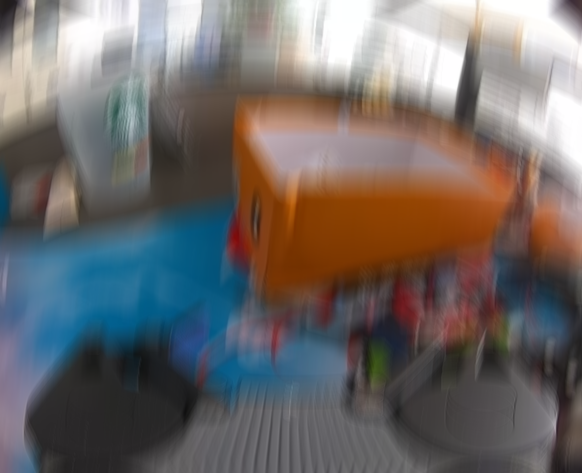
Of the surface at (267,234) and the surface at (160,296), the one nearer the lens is the surface at (267,234).
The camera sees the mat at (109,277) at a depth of 21.1 cm.
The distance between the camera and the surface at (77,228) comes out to 25.8 cm.
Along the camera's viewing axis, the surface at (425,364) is 7.0 cm out.
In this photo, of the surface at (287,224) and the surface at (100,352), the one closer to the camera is the surface at (100,352).
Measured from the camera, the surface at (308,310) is 20.9 cm away.
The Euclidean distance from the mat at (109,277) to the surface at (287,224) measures 17.9 cm.
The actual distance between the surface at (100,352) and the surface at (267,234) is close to 12.4 cm.
